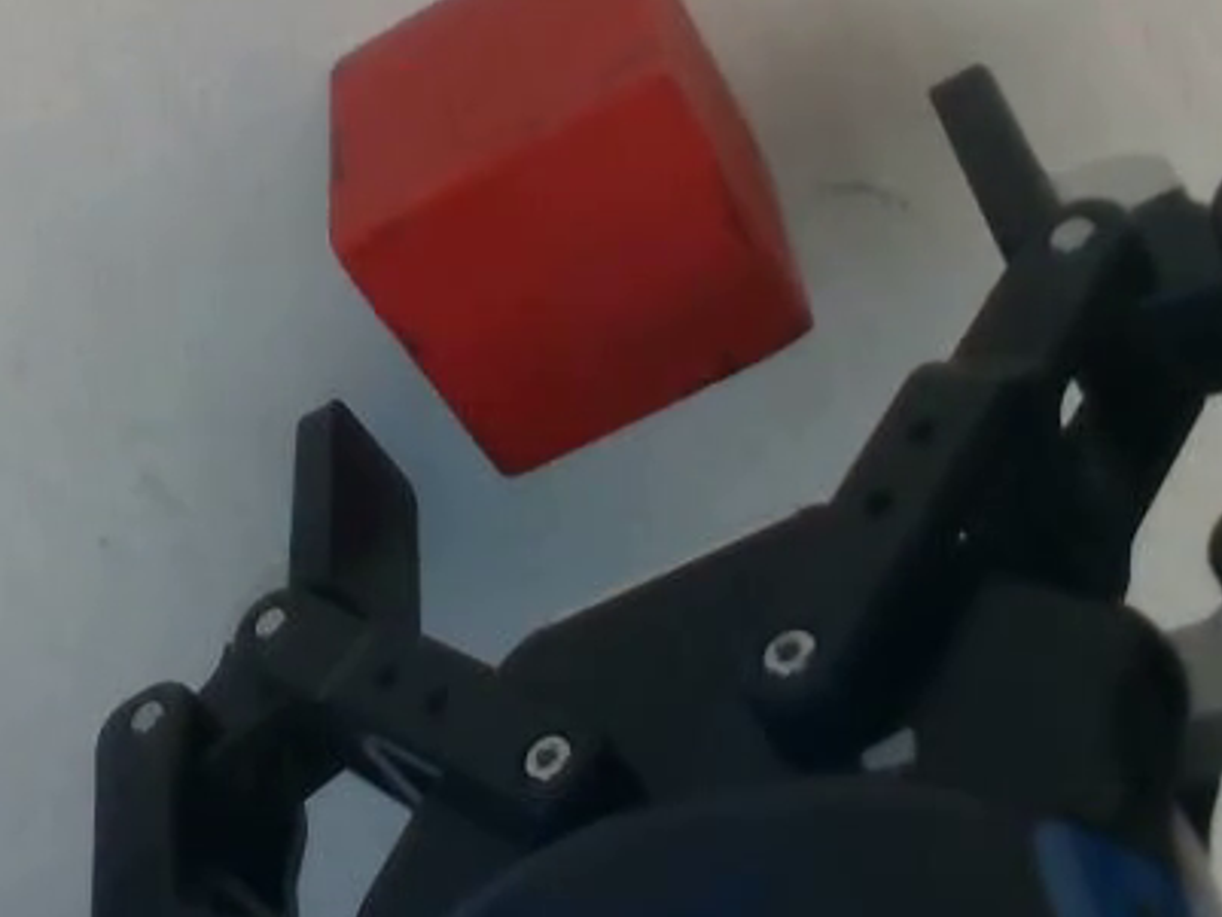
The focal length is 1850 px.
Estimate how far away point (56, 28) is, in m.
0.27
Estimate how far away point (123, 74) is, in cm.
27.7
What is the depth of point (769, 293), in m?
0.24
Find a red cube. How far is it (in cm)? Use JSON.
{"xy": [556, 217], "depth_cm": 23.4}
